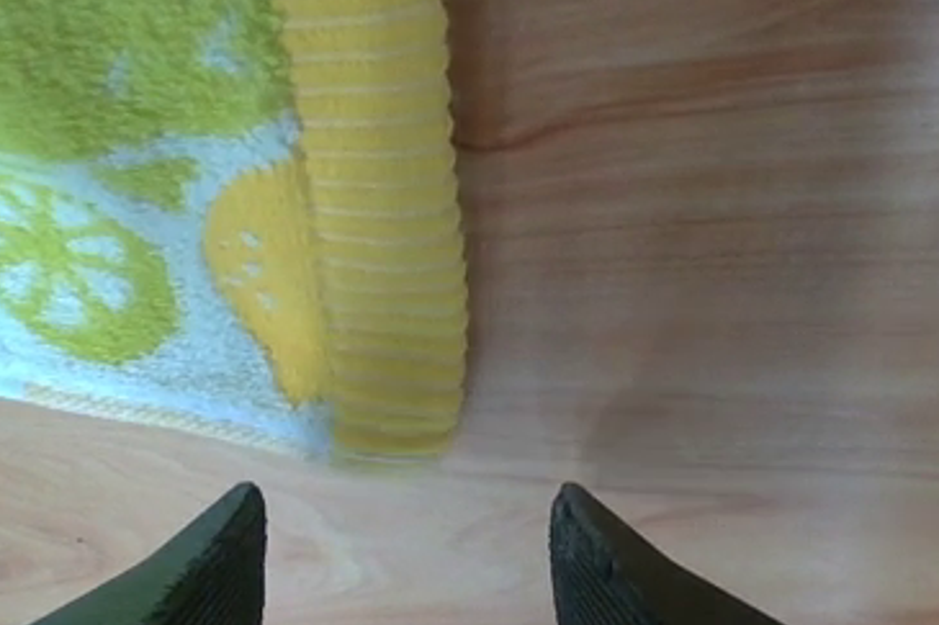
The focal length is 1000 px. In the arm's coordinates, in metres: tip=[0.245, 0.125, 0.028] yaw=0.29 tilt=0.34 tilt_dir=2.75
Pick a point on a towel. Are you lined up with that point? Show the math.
Towel: pixel (93, 109)
Going straight down, the gripper lands at: (428, 463)
Gap right in the picture ≈ -0.037 m
Gap up in the picture ≈ 0.060 m
Picture right, in the arm's axes = (cos(yaw), sin(yaw)) = (cos(0.29), sin(0.29)) = (0.958, 0.286)
Picture up, in the arm's axes = (-sin(yaw), cos(yaw)) = (-0.286, 0.958)
Move = gap right × picture right + gap up × picture up = -0.037 × (0.958, 0.286) + 0.060 × (-0.286, 0.958) = (-0.053, 0.047) m
Target = tip + move = (0.245, 0.125) + (-0.053, 0.047) = (0.192, 0.172) m
Length of the move = √((-0.053)² + 0.047²) = 0.071 m
Lined up (within 0.02 m)? 0.071 ≥ 0.02, so no
